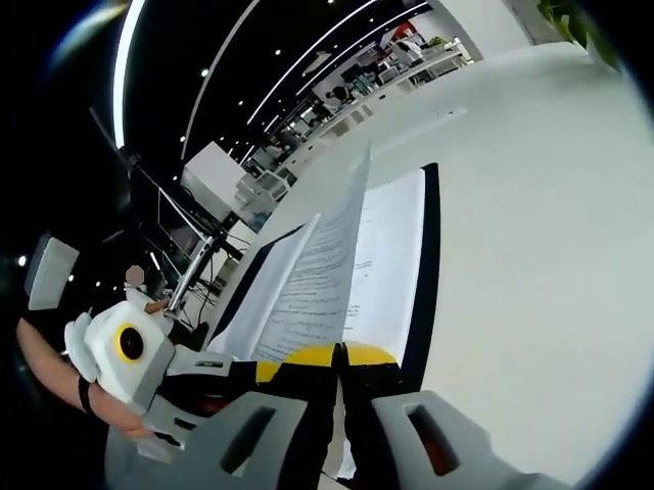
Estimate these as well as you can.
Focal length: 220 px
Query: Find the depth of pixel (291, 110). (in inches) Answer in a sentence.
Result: The distance between the lens and pixel (291, 110) is 185.4 in.
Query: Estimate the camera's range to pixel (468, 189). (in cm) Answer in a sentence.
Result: The z-distance from the camera to pixel (468, 189) is 16.7 cm.
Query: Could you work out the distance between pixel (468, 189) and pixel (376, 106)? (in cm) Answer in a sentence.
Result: Going straight from pixel (468, 189) to pixel (376, 106) covers 229.3 cm.
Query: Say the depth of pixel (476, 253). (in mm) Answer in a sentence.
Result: From where the picture was taken, pixel (476, 253) is about 126 mm away.
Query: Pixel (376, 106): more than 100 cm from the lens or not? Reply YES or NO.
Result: YES
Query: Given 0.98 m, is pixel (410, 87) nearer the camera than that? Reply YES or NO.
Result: NO
